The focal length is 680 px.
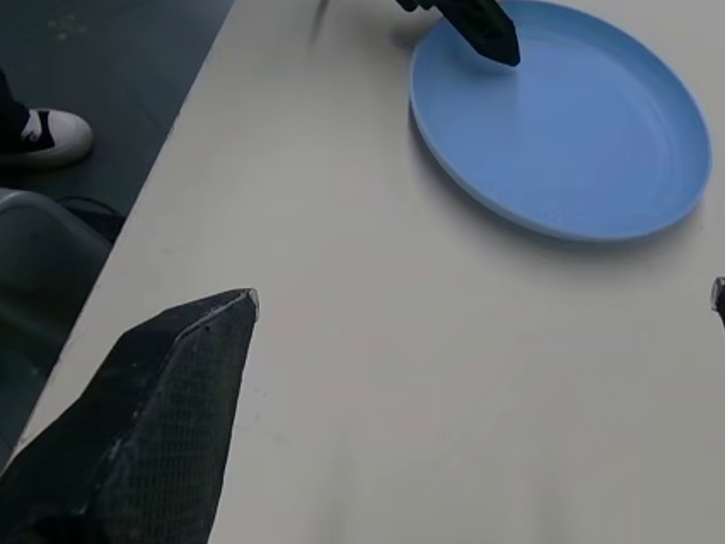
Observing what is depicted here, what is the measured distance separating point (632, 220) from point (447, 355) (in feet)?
0.431

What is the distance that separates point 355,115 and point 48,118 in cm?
84.7

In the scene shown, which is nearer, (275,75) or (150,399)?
(150,399)

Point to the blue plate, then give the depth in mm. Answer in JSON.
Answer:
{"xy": [562, 118], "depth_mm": 399}

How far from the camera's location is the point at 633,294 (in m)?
0.350

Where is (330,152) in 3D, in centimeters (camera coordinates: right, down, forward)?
(-1.7, -6.6, 37.7)

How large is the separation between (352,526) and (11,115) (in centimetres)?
95.3

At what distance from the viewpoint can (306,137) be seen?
380 mm

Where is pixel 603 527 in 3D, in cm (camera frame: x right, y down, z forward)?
(10.2, 10.8, 28.4)

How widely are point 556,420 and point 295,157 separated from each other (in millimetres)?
191

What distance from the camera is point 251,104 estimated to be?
38.7 centimetres

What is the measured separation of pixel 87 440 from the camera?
0.065 meters

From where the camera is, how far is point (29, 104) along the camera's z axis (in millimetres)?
1158

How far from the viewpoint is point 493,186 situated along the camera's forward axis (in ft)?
1.175

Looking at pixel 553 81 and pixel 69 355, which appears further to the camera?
pixel 553 81

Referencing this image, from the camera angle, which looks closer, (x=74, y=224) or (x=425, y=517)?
(x=425, y=517)

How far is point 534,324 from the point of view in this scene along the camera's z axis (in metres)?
0.333

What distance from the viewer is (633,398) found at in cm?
31.7
